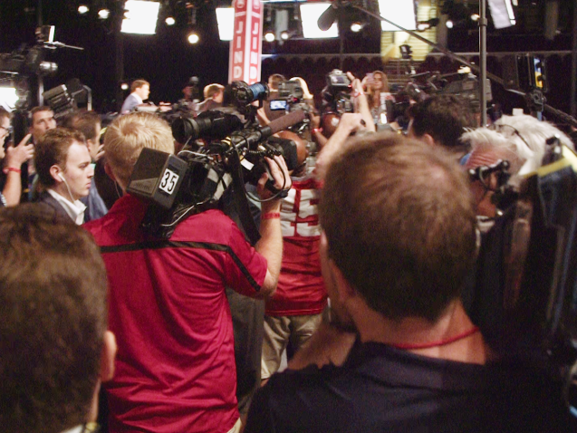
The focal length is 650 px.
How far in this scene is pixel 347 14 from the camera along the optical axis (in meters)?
8.54

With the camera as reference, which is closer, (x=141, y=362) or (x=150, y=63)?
(x=141, y=362)

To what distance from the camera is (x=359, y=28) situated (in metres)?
9.24

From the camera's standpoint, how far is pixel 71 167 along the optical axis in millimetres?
2806

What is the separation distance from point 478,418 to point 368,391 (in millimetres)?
167

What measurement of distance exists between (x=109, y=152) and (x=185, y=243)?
0.45 metres

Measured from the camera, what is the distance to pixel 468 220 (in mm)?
963

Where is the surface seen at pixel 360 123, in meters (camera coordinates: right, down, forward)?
(0.34, -0.43, 3.01)

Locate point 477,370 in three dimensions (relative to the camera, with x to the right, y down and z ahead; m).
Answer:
(0.29, 0.23, 0.97)

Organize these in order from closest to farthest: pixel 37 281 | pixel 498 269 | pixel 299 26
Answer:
1. pixel 37 281
2. pixel 498 269
3. pixel 299 26

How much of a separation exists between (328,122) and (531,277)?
273 centimetres

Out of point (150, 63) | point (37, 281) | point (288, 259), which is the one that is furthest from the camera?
point (150, 63)

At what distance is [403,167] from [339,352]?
337 millimetres

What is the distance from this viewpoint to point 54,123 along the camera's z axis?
4868 mm

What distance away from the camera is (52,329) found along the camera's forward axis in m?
0.87

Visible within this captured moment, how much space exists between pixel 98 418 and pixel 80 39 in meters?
13.2

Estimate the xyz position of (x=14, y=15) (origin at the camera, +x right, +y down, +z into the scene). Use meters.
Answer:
(-5.42, -3.96, 12.85)

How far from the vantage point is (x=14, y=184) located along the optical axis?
394cm

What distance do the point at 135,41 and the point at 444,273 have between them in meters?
14.6

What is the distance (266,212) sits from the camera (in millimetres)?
2081

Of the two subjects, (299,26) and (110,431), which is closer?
(110,431)

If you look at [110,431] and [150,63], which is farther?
[150,63]

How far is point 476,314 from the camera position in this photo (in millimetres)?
1137
